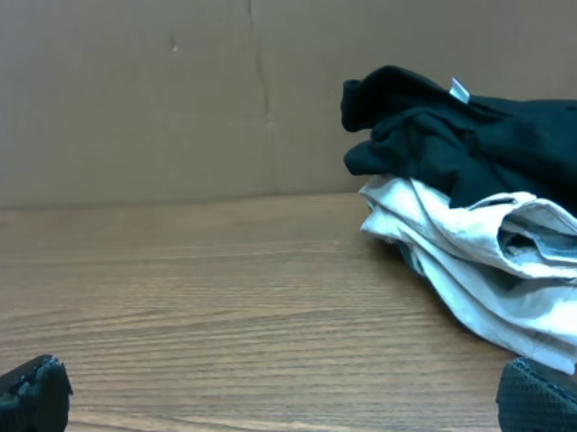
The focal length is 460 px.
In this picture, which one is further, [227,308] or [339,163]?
[339,163]

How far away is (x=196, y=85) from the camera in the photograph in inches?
22.67

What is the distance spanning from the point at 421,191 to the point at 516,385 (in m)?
0.293

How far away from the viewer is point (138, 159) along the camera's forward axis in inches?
25.33

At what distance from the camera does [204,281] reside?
0.474 metres

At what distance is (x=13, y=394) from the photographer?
0.249ft

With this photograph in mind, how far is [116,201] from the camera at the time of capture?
0.686m

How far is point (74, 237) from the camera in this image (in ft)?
2.004

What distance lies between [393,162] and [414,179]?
0.089 feet

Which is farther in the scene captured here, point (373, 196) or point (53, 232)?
point (53, 232)

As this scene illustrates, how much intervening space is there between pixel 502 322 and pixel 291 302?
0.586 feet

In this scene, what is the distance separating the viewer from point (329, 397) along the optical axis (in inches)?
12.67

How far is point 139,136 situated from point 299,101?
0.741ft

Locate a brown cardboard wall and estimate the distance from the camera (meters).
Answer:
(116,74), 0.580 meters

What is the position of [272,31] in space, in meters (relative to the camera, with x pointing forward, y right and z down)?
(0.532, -0.018, -0.214)

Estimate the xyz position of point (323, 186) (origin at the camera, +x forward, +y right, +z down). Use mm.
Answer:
(631, 48, -41)

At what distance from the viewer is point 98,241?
0.588 meters

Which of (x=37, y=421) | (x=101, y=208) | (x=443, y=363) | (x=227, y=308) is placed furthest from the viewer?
(x=101, y=208)
